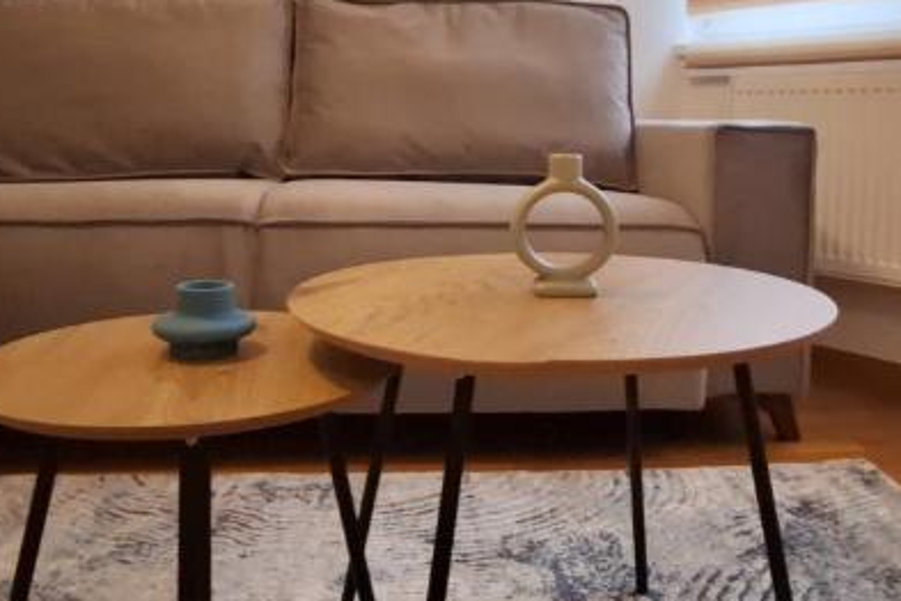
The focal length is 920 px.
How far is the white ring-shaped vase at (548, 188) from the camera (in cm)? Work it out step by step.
Endpoints: (565, 152), (565, 297)
Actual size ~ 15.0 cm
Apparent size = 297 - 152 = 145 px
Distance = focal length * actual size / apparent size = 920 * 15.0 / 145 = 95.2 cm
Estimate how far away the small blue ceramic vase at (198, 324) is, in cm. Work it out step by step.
Endpoints: (152, 324), (256, 323)
Actual size ~ 9.9 cm
Apparent size = sqrt((256 - 152)**2 + (324 - 323)**2) = 104 px
Distance = focal length * actual size / apparent size = 920 * 9.9 / 104 = 87.6 cm
